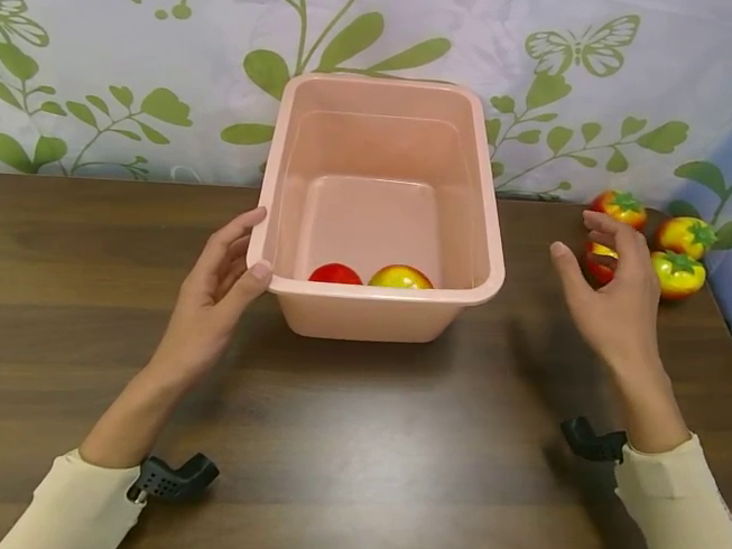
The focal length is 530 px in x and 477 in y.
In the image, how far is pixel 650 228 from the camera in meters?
0.76

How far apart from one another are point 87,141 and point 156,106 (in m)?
0.16

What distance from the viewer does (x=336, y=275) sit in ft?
1.94

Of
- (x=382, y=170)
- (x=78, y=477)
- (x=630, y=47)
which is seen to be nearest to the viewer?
(x=78, y=477)

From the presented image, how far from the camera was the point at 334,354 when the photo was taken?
60.7 centimetres

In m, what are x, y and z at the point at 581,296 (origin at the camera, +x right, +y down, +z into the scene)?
(0.196, 0.022, 0.473)

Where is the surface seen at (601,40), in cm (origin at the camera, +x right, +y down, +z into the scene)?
(25.0, -27.5, 52.6)

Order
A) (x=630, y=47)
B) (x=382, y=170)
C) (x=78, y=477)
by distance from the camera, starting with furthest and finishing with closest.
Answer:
1. (x=382, y=170)
2. (x=630, y=47)
3. (x=78, y=477)

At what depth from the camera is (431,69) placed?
594mm

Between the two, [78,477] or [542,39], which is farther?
[542,39]

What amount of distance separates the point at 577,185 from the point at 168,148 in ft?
1.82

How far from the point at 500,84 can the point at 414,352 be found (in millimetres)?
361

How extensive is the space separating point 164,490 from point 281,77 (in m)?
0.47

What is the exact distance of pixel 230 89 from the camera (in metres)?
0.58

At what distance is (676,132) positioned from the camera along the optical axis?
1.991ft

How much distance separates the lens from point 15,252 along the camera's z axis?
2.108ft

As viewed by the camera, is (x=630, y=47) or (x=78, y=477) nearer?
(x=78, y=477)

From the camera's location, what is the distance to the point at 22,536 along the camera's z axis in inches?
15.84

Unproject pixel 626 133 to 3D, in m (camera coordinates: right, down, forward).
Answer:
(0.322, -0.193, 0.622)

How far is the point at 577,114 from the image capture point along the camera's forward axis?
2.037 feet

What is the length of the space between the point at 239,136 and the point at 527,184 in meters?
0.40

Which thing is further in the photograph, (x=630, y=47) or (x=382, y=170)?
(x=382, y=170)

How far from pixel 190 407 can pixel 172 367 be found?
0.16 metres
